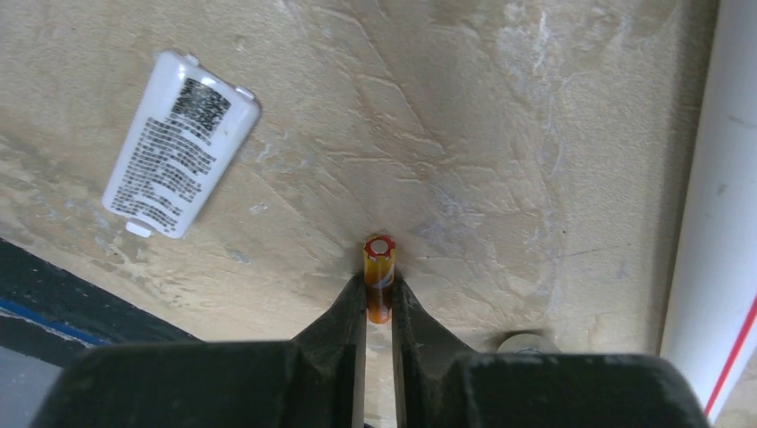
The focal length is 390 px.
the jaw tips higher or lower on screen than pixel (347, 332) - higher
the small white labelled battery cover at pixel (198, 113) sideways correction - left: 4 centimetres
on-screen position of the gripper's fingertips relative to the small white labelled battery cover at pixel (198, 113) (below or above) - below
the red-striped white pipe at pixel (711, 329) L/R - right
